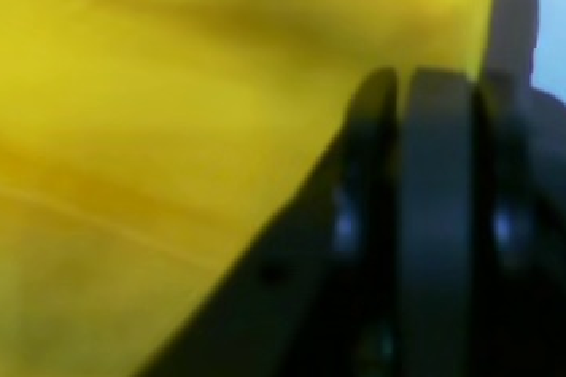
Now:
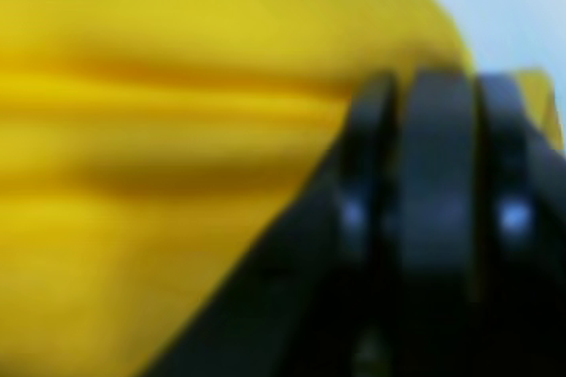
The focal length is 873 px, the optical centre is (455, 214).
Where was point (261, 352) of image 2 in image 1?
on the gripper
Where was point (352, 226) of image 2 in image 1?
on the gripper
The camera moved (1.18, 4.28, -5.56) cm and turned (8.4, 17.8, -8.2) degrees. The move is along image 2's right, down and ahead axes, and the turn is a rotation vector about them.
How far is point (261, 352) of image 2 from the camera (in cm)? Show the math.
Match in image 1: it moves with the camera, so can't triangulate
Depth by eye ≈ 7.4 cm
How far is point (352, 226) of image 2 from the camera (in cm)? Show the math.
Match in image 1: it moves with the camera, so can't triangulate
Depth by eye ≈ 9.1 cm
